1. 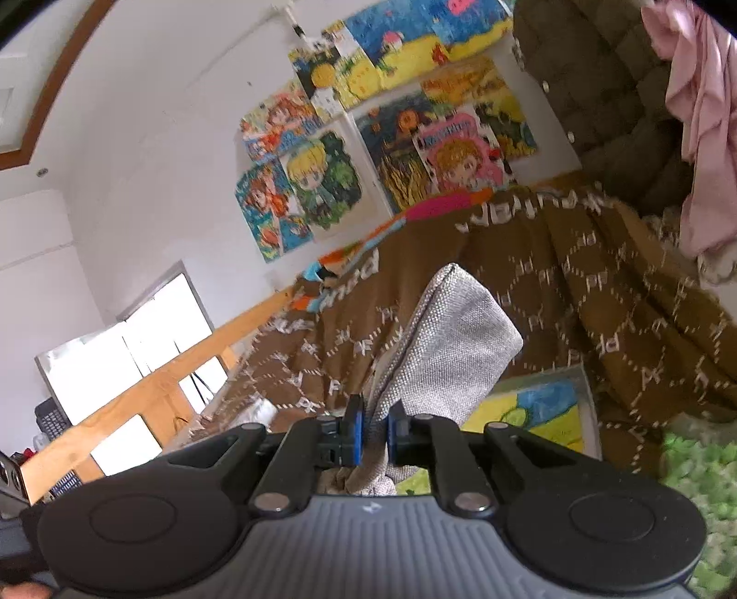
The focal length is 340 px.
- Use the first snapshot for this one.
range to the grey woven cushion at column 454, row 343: 14.2 centimetres.
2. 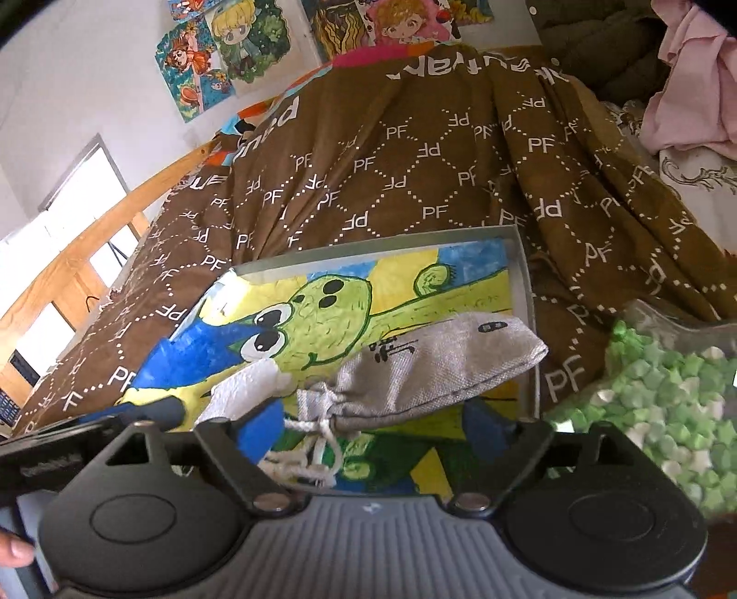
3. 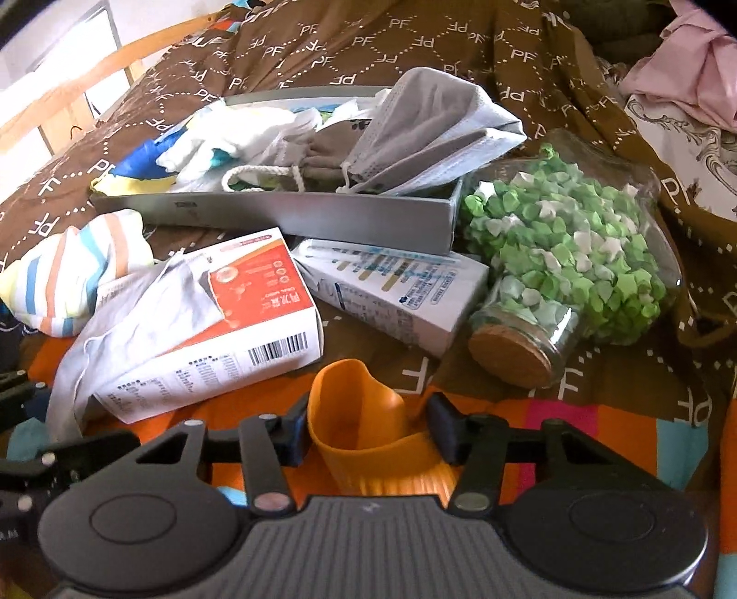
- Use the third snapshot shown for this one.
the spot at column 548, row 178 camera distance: 18.4 centimetres.
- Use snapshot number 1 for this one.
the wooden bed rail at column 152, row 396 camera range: 56.4 centimetres.
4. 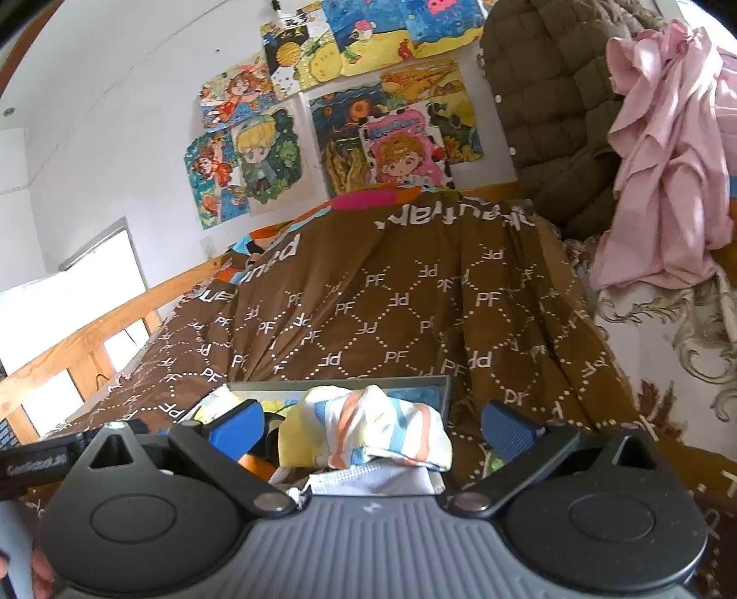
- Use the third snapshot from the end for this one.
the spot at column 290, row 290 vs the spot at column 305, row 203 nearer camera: The spot at column 290, row 290.
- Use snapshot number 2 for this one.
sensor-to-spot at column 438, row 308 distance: 28.8 centimetres.
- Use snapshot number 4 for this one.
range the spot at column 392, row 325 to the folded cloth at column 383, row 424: 32.8 centimetres.
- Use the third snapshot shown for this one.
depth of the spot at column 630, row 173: 16.9 centimetres.
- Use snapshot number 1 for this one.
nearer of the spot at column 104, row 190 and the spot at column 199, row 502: The spot at column 199, row 502.
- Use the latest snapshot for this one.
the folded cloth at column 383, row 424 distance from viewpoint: 22.8 centimetres.
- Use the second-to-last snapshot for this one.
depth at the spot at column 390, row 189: 17.6 centimetres.
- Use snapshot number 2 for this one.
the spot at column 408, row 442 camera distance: 19.6 centimetres.
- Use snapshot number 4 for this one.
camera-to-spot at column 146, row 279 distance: 140.7 centimetres.
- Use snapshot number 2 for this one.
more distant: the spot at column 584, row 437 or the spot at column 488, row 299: The spot at column 488, row 299.
